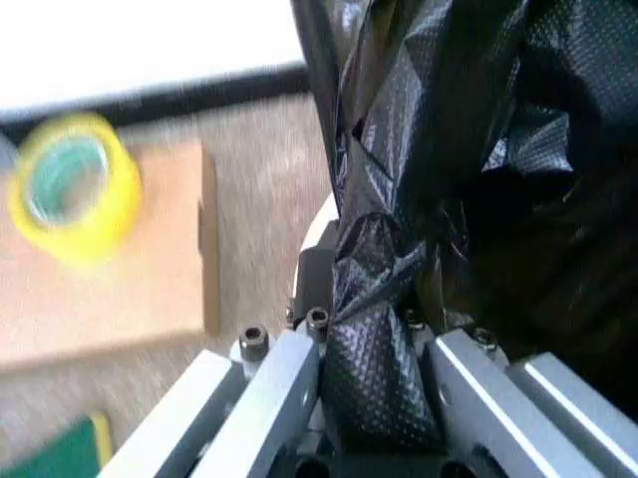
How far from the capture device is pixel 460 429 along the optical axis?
0.256 feet

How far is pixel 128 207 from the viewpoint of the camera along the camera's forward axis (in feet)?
1.185

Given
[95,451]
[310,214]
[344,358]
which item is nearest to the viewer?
[344,358]

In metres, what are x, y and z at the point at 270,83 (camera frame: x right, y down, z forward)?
(-0.070, -0.173, 0.470)

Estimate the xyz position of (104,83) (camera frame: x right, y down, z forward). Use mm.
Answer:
(-286, -159, 426)

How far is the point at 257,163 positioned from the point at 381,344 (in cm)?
40.6

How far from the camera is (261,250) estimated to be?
1.399 feet

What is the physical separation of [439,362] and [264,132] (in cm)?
43.3

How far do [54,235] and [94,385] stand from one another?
5.41 inches

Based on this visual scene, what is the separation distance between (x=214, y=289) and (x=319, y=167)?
0.626 ft

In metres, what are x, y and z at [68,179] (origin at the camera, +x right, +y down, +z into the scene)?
(-0.294, -0.054, 0.375)

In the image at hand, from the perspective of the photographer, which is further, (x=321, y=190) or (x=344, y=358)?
(x=321, y=190)

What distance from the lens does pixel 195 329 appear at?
13.43 inches

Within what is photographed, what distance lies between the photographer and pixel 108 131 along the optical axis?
35.9cm

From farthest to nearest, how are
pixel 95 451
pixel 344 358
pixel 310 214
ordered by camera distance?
pixel 310 214, pixel 95 451, pixel 344 358

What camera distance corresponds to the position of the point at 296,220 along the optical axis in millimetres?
440

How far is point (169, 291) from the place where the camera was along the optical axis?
35.0 centimetres

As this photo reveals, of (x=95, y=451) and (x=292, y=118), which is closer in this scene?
(x=95, y=451)

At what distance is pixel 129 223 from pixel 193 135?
151mm

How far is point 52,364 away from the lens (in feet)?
1.163

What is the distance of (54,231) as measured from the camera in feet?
1.069

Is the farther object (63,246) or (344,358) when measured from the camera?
(63,246)

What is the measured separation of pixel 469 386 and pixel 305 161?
411 mm
